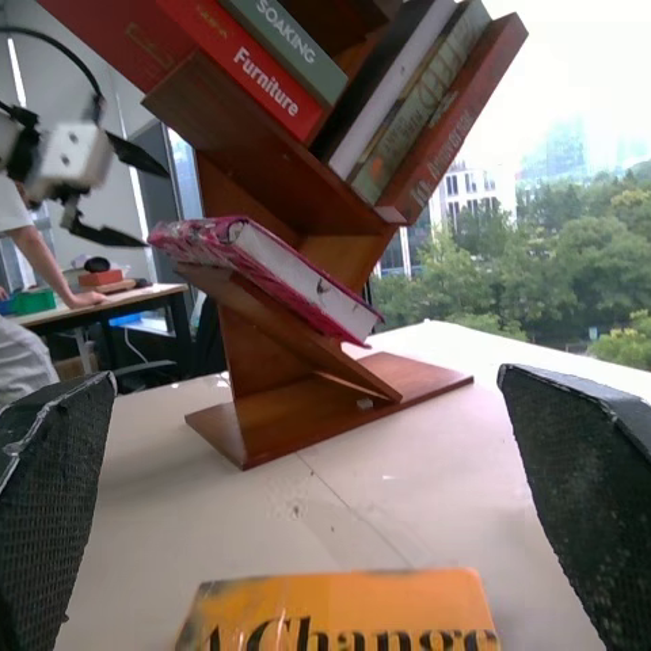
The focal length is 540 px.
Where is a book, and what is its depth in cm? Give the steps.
Position in the image: (434, 609)
Edge pixels: (190, 609), (488, 609)
Size in pixels = 488 - 190 = 298 px
Physical size: about 13.8 cm
Depth = focal length * physical size / size in pixels = 540 * 13.8 / 298 = 25.0 cm
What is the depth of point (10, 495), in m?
0.064
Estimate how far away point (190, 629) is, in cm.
24.9
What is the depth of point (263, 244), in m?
0.373
